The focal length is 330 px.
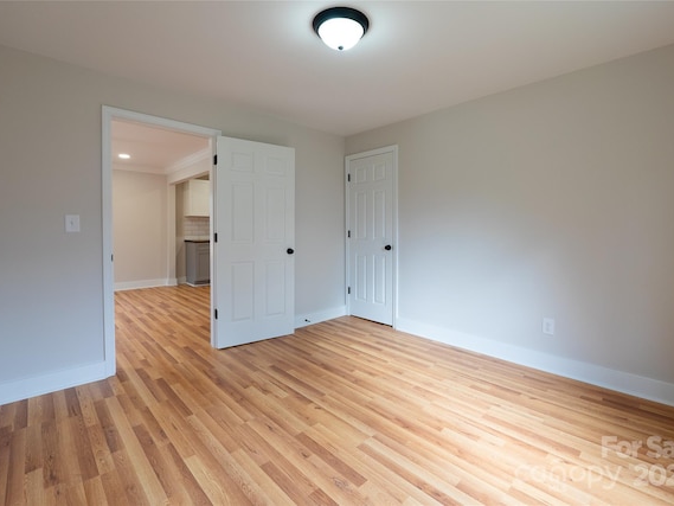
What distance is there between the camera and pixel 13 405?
2.27 m

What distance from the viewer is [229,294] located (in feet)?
10.9

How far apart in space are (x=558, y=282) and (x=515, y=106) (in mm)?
1541

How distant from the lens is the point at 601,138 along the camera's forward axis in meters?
2.43

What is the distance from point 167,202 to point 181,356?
482 cm

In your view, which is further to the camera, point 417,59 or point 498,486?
point 417,59

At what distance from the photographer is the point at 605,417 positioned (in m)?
2.04

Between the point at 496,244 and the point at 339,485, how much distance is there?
2.36 m

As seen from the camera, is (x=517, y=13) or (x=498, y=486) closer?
(x=498, y=486)

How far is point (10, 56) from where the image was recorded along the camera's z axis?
2294 mm

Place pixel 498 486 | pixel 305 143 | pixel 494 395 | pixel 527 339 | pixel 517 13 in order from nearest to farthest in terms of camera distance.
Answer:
pixel 498 486, pixel 517 13, pixel 494 395, pixel 527 339, pixel 305 143

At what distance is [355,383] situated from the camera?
2.55 metres

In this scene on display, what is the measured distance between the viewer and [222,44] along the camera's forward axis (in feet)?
7.33

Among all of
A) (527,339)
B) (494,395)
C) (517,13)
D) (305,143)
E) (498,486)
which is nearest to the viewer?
(498,486)

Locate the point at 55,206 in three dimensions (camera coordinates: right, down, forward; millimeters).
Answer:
(-2035, -333, 2472)

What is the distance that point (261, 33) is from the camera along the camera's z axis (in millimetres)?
2112

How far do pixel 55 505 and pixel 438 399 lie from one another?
2.06m

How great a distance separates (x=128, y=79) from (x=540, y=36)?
10.0 ft

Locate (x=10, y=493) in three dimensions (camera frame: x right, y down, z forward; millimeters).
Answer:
(-1429, 1053, 1501)

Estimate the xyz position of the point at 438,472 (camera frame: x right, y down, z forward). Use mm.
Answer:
(491, 1053, 1598)

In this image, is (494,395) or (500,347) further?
(500,347)

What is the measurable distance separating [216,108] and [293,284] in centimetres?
195

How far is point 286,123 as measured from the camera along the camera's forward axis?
12.6ft
